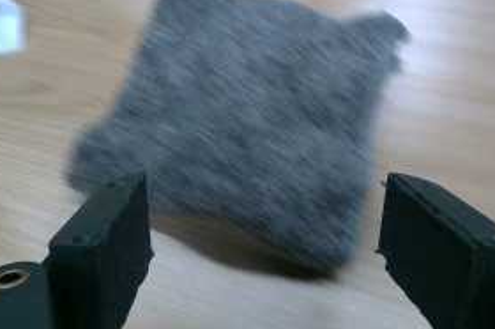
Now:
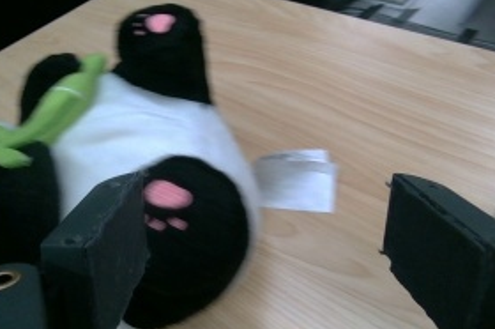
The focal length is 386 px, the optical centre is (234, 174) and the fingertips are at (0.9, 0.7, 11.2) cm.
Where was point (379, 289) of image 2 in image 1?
[56, 98]
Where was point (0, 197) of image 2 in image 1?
out of view
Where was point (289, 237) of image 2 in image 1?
out of view
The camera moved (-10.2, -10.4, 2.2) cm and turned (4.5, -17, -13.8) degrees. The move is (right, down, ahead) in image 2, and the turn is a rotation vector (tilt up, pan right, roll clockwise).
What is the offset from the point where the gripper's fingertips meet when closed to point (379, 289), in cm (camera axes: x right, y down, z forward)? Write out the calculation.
Same point in image 1: (56, 98)
Lens distortion: small
Without the rotation = (56, 98) rotated by (-4.5, 17, 13.8) degrees = (199, 110)
Parallax in x = 199 - 379 = -180 px
Pixels from centre = 199 - 234 = -35 px
Depth = (focal length * move right - pixels from centre * move ahead) / parallax = (386 * (-10.2) - (-35) * 2.2) / (-180) = (-3937.2 - (-77)) / (-180) = -3860.2 / (-180) = 21.4 cm
Right of the camera = (x - centre x) * depth / focal length = (379 - 234) * 21.4 / 386 = 8.0 cm
Down from the camera = (y - centre y) * depth / focal length = (289 - 174) * 21.4 / 386 = 6.4 cm
From the fingertips = (right, down, depth) - fingertips = (8.0, 6.4, 21.4) - (0.9, 0.7, 11.2) = (7.1, 5.7, 10.2) cm
Between the fingers? no
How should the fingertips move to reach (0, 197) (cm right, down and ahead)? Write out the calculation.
Same point in image 1: out of view, so can't triangulate
Estimated depth ~ 14.6 cm
Right of the camera = (x - centre x) * depth / focal length = (0 - 234) * 14.6 / 386 = -8.9 cm
Down from the camera = (y - centre y) * depth / focal length = (197 - 174) * 14.6 / 386 = 0.9 cm
From the fingertips = (right, down, depth) - fingertips = (-8.9, 0.9, 14.6) - (0.9, 0.7, 11.2) = (-9.8, 0.2, 3.4) cm
Between the fingers? no
